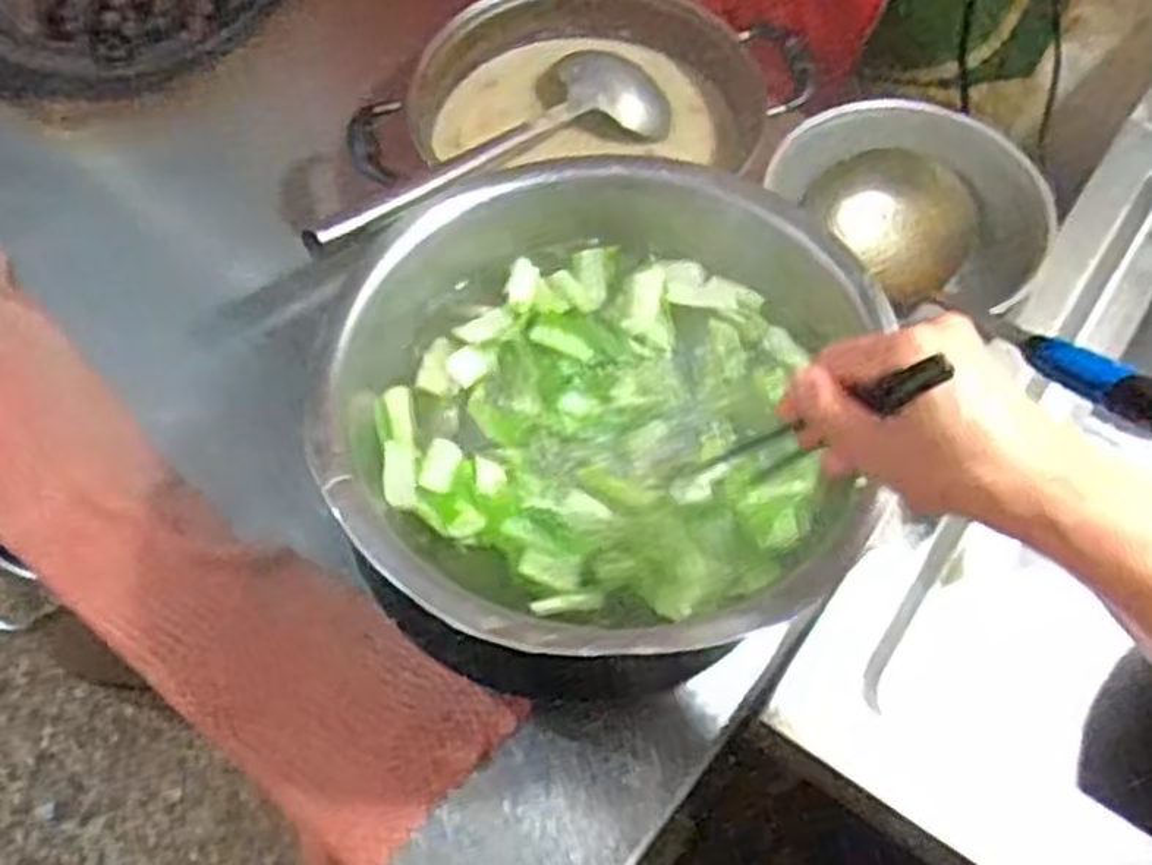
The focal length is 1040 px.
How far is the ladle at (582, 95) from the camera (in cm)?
76.2
